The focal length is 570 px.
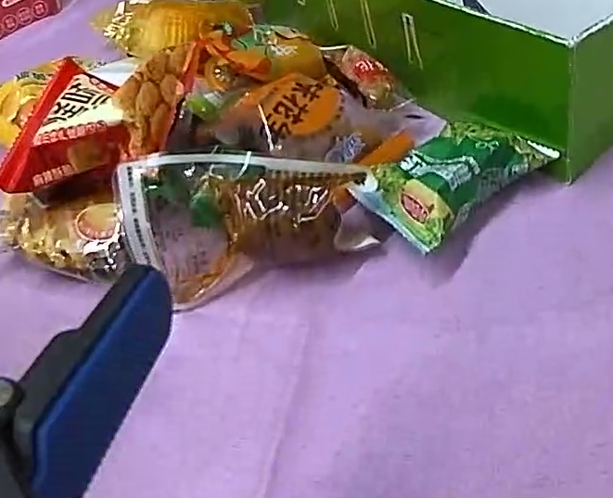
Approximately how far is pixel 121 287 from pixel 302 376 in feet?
0.339

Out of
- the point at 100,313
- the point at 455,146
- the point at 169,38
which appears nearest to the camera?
the point at 100,313

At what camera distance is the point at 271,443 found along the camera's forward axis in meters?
0.183

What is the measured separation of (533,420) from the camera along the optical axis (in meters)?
0.164

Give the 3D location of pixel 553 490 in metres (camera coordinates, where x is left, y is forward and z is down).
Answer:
(-0.067, 0.147, 0.075)

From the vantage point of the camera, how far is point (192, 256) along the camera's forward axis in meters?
0.225

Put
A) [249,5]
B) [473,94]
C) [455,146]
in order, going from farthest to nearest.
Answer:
[249,5], [473,94], [455,146]

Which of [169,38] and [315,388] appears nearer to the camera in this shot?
[315,388]

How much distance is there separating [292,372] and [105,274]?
0.327ft

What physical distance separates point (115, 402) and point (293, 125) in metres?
0.169

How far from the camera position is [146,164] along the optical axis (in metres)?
0.214

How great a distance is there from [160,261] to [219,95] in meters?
0.104

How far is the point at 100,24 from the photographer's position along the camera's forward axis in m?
0.319

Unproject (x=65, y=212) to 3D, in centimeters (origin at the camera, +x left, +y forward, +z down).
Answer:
(11.1, 24.7, -1.1)

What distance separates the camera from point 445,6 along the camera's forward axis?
0.714ft

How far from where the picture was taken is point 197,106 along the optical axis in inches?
10.94

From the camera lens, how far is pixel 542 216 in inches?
8.52

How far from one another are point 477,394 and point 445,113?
5.92 inches

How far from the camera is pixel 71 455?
8.0 centimetres

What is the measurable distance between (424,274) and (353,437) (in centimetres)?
7.1

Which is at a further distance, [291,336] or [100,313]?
[291,336]

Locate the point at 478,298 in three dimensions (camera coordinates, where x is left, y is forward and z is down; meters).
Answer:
(-0.061, 0.201, 0.019)

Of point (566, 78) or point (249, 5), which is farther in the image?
point (249, 5)
